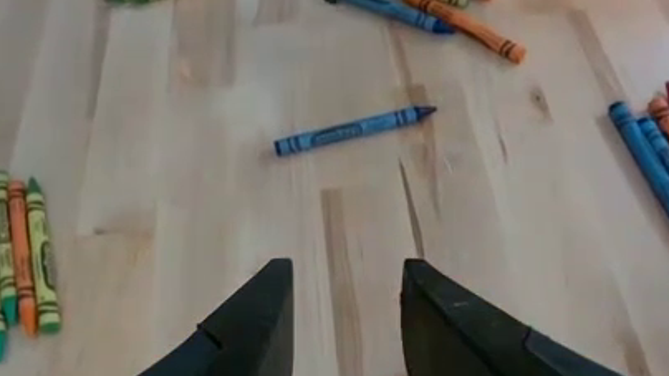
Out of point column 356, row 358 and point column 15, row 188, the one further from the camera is point column 15, row 188.
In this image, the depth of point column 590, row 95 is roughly 30.8 cm.
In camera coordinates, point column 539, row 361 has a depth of 6.8 cm.
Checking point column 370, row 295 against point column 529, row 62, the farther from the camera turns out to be point column 529, row 62.
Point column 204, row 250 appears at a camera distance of 26.7 cm.
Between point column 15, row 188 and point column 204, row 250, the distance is 11.5 cm.
